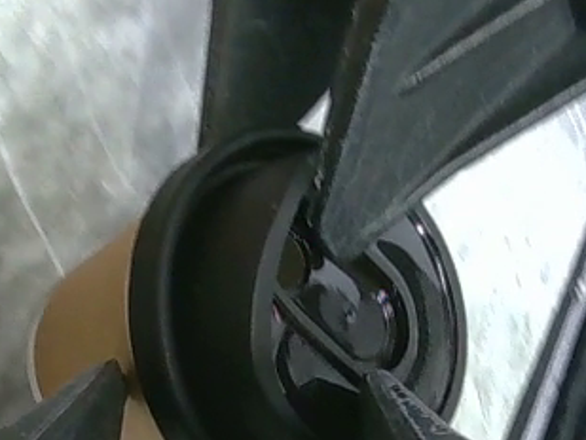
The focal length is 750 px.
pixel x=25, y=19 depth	240 mm
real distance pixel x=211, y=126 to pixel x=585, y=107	367 mm
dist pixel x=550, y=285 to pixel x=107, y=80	270 mm
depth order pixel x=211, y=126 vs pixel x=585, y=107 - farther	pixel x=585, y=107
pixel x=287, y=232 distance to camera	136 mm
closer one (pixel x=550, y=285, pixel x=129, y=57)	pixel x=129, y=57
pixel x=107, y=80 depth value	255 mm
